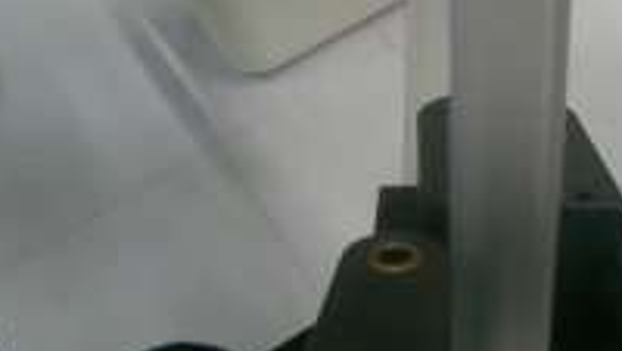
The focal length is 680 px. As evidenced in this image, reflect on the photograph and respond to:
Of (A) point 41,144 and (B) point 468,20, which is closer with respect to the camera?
(B) point 468,20

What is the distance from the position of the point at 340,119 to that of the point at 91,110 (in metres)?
0.125

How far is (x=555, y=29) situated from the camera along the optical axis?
0.205 feet

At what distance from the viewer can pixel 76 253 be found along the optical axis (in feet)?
0.974

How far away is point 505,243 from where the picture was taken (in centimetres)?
7.4

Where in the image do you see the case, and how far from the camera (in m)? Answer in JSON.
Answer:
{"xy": [502, 91], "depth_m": 0.067}

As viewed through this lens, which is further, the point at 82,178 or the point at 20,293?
the point at 82,178

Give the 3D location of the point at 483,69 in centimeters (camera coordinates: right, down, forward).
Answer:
(1.7, -1.1, 6.6)

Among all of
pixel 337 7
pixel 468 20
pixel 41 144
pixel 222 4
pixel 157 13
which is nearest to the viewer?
pixel 468 20

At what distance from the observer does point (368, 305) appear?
6.9cm

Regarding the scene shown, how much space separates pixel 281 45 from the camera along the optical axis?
314 mm

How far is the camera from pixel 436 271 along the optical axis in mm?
73

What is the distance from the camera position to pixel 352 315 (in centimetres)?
6.7

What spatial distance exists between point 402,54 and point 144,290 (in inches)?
5.93

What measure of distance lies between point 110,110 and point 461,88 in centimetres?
29.5

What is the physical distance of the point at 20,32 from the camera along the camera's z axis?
0.395 metres

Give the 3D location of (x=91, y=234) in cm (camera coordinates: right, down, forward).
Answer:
(-8.9, 2.4, 30.1)
